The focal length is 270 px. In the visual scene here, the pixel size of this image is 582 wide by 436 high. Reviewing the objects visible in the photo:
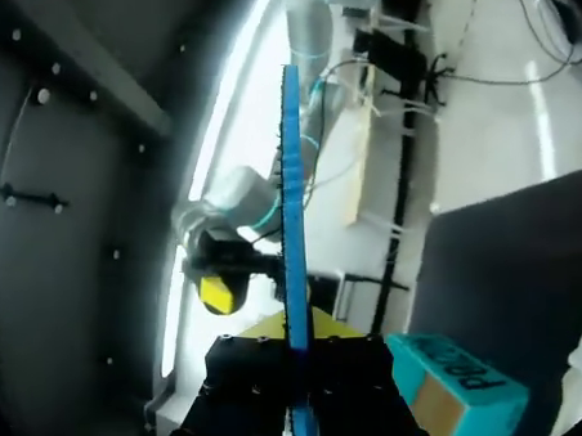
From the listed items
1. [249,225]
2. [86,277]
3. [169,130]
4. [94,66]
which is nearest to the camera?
[249,225]

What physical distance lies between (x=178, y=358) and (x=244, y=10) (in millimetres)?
5150

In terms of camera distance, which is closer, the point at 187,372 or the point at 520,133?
the point at 520,133

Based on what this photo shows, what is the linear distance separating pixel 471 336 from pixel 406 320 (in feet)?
7.428

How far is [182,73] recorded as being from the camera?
3.085 metres

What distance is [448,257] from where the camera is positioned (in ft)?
2.303

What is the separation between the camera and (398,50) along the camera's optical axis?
2.109 meters

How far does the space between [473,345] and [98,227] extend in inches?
121.72

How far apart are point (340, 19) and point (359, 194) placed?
3.007 m

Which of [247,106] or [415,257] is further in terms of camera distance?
[247,106]

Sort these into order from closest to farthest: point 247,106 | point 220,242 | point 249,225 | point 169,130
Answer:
1. point 220,242
2. point 249,225
3. point 169,130
4. point 247,106

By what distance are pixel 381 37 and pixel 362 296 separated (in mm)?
2845

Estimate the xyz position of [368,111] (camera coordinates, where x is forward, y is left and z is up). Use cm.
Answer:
(264.9, -82.3, 113.2)

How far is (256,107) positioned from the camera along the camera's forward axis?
10.695ft

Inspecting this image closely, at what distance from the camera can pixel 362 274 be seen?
3.086 m

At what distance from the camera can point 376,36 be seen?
6.555 ft

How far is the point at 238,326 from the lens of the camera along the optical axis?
312.6 cm

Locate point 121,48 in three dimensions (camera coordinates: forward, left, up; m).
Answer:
(1.920, 1.714, 1.656)

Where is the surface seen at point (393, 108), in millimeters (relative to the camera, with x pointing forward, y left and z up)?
(2987, -1255, 1342)

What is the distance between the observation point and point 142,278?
292.5 cm

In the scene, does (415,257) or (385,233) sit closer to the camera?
(415,257)

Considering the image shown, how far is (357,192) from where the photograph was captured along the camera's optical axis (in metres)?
2.732

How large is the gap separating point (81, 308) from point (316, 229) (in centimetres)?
282.9
